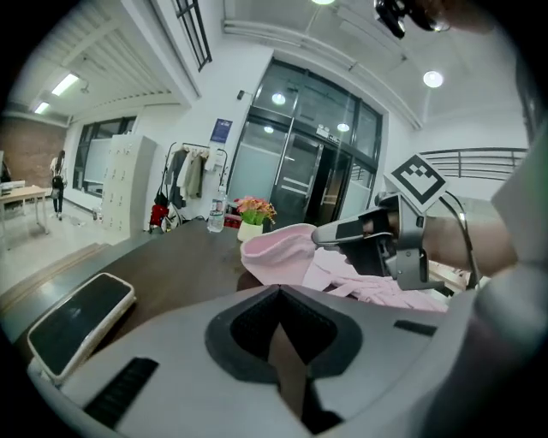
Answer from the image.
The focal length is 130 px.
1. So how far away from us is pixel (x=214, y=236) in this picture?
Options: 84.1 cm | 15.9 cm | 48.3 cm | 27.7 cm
48.3 cm
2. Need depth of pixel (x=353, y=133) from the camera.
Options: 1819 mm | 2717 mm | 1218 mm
2717 mm
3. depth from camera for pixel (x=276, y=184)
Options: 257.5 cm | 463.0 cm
257.5 cm
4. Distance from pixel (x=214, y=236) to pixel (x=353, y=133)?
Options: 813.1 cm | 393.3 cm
393.3 cm
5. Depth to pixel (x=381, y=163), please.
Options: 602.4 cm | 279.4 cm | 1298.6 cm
279.4 cm
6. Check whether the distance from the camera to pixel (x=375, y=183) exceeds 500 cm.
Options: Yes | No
No
